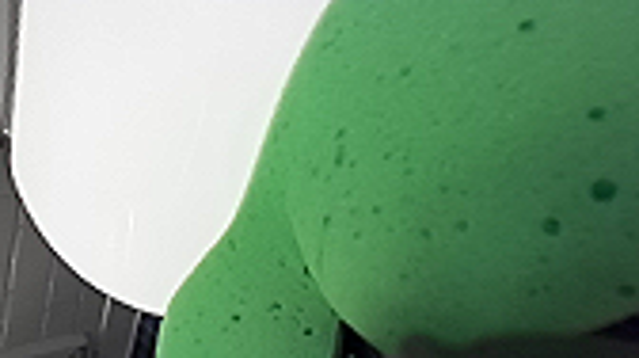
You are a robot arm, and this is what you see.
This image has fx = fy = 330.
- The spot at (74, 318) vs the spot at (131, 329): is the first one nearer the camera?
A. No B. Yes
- B. Yes
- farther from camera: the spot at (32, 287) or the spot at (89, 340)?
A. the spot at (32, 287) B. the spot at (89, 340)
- B. the spot at (89, 340)
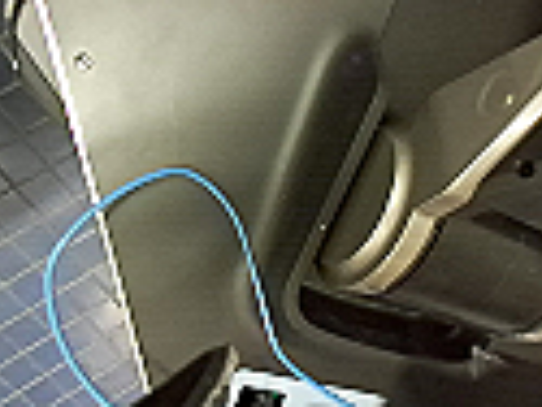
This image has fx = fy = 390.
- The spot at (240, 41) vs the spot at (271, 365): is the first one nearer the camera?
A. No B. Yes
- B. Yes
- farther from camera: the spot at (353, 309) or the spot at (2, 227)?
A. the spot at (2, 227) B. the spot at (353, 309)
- A. the spot at (2, 227)
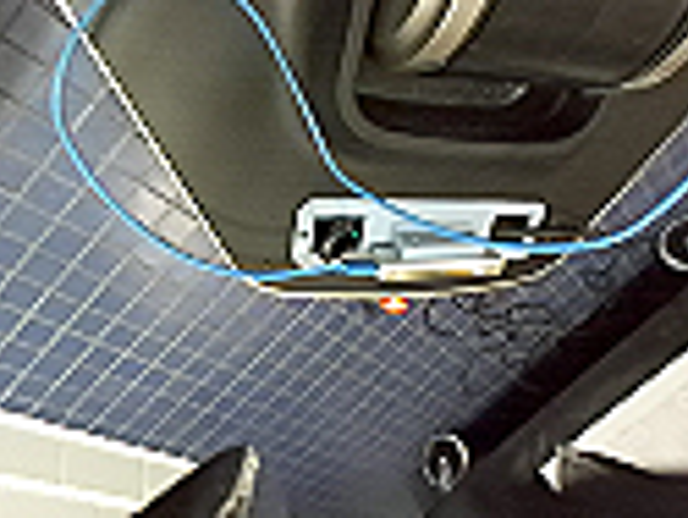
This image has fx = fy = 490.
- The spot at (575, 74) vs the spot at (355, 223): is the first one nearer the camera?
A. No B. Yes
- B. Yes
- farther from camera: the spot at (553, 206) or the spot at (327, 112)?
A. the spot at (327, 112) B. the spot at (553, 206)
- B. the spot at (553, 206)
